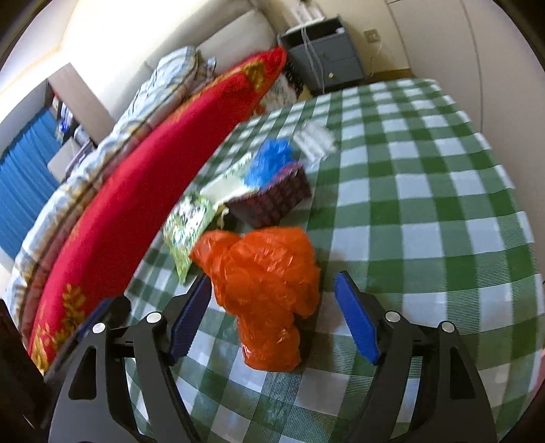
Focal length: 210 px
Please tell me the depth of the spot at (313, 89) as seen from the camera. Roughly is fine. Spell it out.
Eighty-nine centimetres.

Need the closer of the spot at (339, 280) and the spot at (199, 52) to the camera.
The spot at (339, 280).

What is the depth value of the spot at (145, 101)? Roughly is fine. Spell it out.
Sixty-nine centimetres.

Measure how far the spot at (338, 64) and the spot at (331, 179) are from each other. Roughly is fine. Spell it out.
Ninety-three centimetres.

What's the distance to the spot at (276, 71) from the camera position? Roughly is fine. Spell it out.
Seventy-one centimetres.

What's the range from the camera to the spot at (331, 179)? Roughly is fine. Spell it out.
Twenty-two centimetres.

